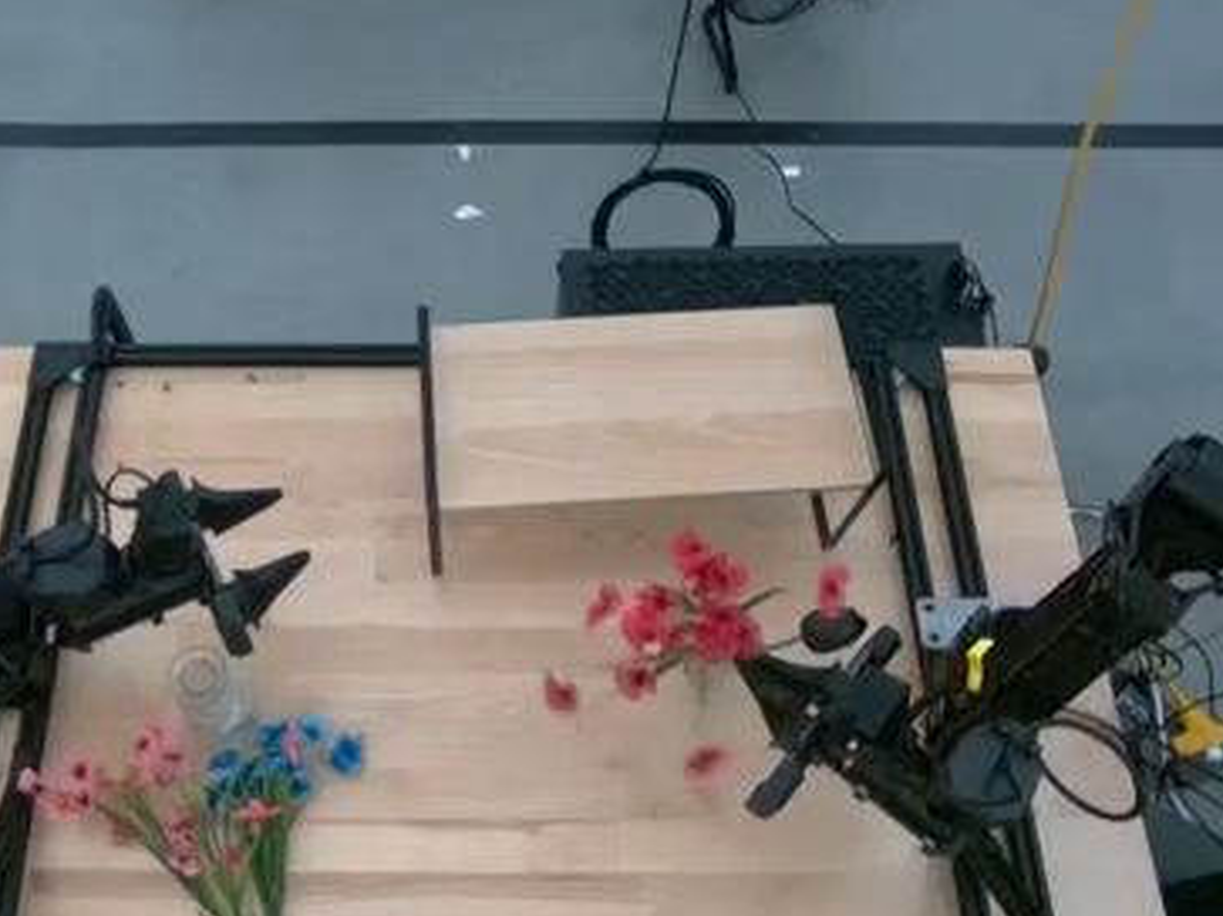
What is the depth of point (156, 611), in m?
0.904
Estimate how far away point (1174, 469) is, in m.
0.696
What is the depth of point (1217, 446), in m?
0.688
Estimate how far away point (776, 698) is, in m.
0.816
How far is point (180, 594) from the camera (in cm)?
90.1
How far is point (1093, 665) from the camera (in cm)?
72.3
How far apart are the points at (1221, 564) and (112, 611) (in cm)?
81.0
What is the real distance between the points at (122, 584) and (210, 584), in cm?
7.1
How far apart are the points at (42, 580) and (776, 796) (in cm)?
56.2
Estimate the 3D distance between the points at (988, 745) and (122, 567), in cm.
66.8
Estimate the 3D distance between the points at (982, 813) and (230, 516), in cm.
64.2
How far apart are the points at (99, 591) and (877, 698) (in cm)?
58.5
